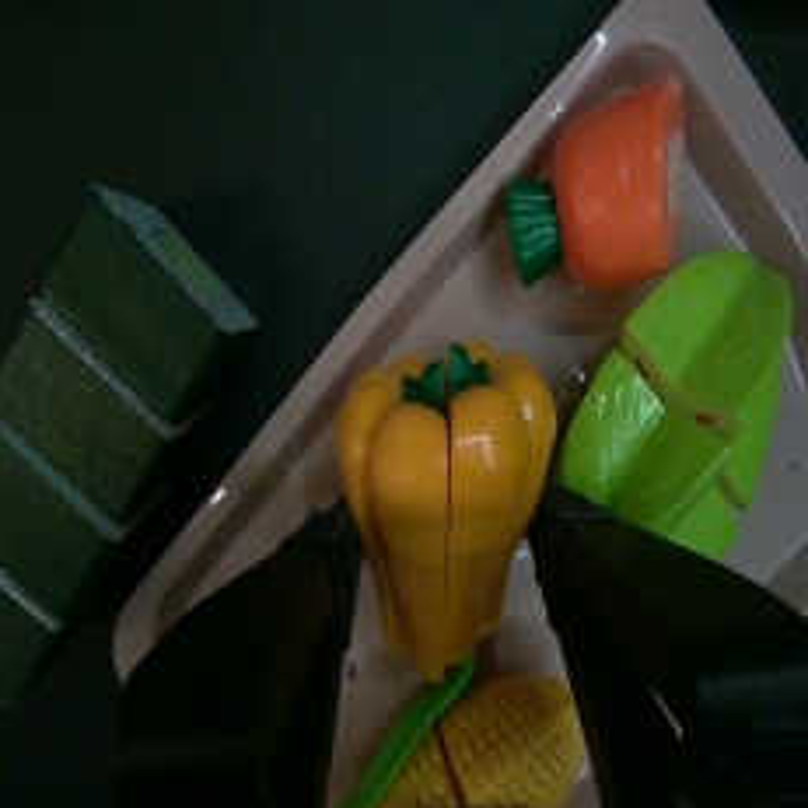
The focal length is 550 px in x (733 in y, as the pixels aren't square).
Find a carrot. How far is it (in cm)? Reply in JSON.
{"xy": [613, 187], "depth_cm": 11.9}
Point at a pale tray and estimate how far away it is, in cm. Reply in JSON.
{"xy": [718, 89], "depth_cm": 13.8}
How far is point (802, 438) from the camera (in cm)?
16.6
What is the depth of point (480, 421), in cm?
10.5
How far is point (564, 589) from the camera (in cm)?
12.3
